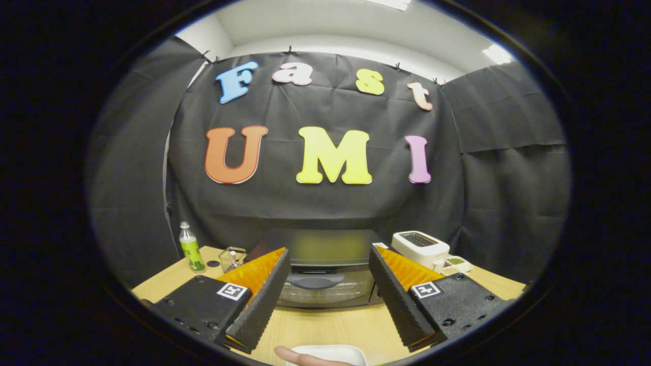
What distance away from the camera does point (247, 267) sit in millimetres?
98

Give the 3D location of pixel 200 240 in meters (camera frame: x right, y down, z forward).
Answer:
(-0.652, 0.298, 0.623)

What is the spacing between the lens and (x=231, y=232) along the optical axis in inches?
25.84

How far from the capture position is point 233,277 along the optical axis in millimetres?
81

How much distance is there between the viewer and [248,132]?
69.5 cm

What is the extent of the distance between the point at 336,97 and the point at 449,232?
3.841ft

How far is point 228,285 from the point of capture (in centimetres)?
6.4

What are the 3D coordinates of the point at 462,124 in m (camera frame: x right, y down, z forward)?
(0.965, -0.539, 0.824)

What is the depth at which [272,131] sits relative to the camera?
2.341ft

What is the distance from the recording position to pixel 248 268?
0.098m

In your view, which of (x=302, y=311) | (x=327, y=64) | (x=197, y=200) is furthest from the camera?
(x=327, y=64)

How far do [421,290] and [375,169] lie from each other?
0.765 metres

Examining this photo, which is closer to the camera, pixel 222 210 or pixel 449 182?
pixel 222 210

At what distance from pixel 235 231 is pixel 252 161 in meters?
0.376

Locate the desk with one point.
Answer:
(330,325)

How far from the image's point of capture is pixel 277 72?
70.4 cm

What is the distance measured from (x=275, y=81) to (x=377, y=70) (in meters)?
0.693

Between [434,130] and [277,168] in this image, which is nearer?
[277,168]

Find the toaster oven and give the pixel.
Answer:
[325,274]
